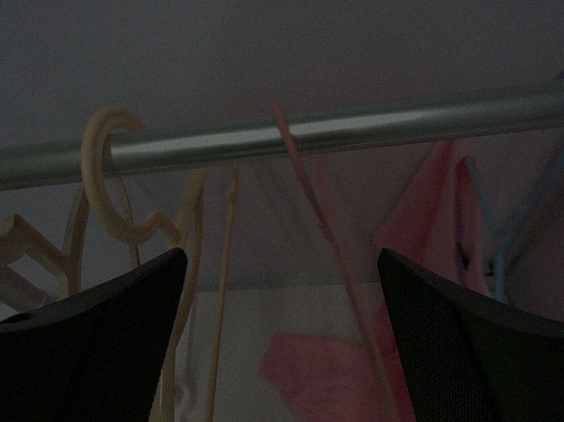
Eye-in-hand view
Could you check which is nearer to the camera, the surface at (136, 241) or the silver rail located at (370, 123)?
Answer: the silver rail located at (370, 123)
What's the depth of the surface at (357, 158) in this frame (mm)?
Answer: approximately 442mm
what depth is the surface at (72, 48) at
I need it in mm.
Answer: approximately 329mm
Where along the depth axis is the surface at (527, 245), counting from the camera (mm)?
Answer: approximately 554mm
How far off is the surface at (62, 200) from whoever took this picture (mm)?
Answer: approximately 496mm
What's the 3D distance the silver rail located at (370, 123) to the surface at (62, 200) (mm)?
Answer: approximately 505mm
